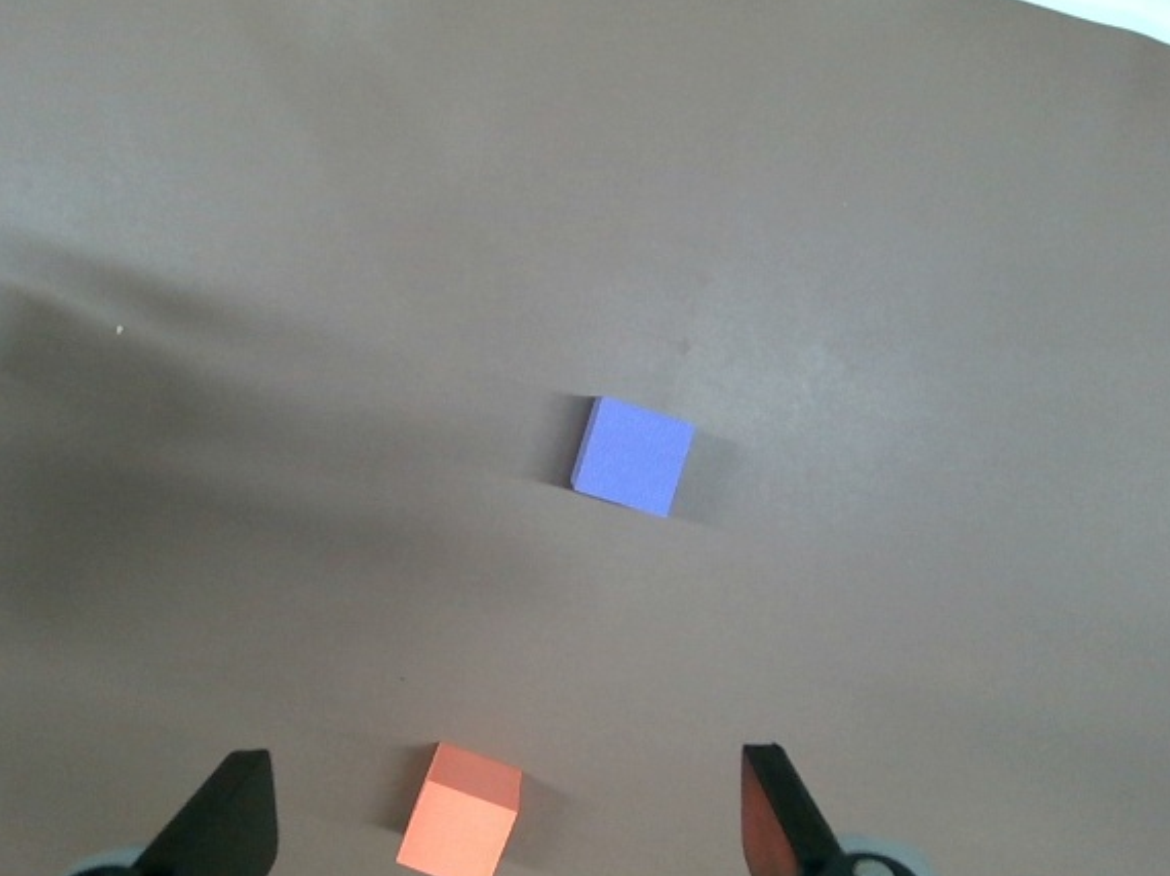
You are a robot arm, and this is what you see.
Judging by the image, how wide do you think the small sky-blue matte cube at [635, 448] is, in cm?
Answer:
6.1 centimetres.
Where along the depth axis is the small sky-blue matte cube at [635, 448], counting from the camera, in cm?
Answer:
48.4 centimetres.
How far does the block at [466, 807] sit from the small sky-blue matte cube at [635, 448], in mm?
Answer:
253 millimetres.
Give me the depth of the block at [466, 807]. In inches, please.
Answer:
20.0 inches.
